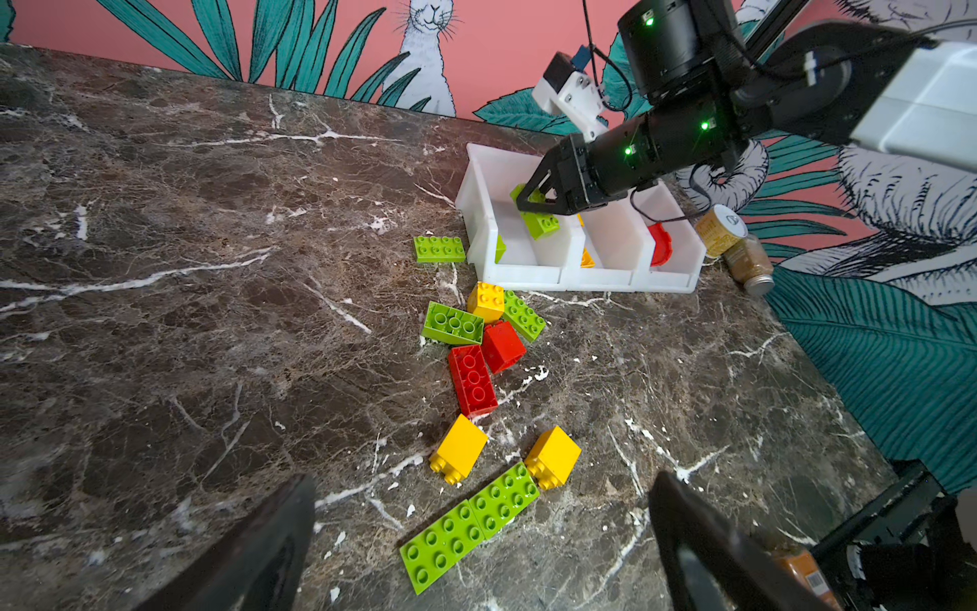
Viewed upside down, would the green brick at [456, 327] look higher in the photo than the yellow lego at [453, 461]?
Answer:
no
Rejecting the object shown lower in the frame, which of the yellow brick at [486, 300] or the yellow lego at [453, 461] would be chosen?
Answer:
the yellow brick
